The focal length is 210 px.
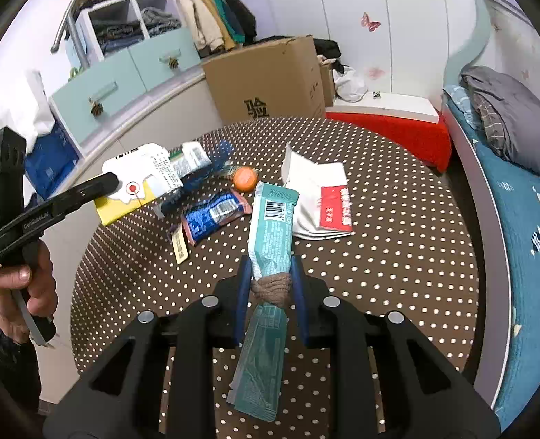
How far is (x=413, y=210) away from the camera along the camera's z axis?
184 mm

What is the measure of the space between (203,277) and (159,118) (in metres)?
0.755

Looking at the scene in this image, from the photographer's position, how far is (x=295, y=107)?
31.02 inches

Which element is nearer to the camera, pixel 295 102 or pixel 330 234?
pixel 330 234

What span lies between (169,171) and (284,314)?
0.576ft

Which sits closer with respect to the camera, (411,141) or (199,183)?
(199,183)

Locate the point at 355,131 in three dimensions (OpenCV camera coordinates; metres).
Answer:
(0.134, -0.137, 0.295)

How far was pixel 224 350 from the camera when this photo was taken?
14.8 cm

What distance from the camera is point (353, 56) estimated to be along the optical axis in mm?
978

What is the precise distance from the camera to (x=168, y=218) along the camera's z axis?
0.273 meters

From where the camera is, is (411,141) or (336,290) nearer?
(336,290)

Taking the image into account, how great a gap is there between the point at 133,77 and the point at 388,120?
1.249 metres

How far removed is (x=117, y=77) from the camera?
52.0 cm

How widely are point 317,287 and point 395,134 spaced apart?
3.990 feet

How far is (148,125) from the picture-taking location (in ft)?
2.134

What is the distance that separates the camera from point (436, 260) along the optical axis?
0.145 meters

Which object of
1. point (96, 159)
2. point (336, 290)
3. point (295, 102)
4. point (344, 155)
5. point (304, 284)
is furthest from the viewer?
point (295, 102)

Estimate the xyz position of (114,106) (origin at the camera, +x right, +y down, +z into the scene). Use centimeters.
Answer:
(-60.2, -42.2, 56.6)

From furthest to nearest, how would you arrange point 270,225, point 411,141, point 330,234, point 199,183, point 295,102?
point 411,141 → point 295,102 → point 199,183 → point 330,234 → point 270,225

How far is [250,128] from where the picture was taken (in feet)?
1.262

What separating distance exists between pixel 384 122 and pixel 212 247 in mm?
1141

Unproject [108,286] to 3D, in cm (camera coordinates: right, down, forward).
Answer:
(-22.0, 9.5, 21.8)

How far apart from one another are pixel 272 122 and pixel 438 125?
3.486ft
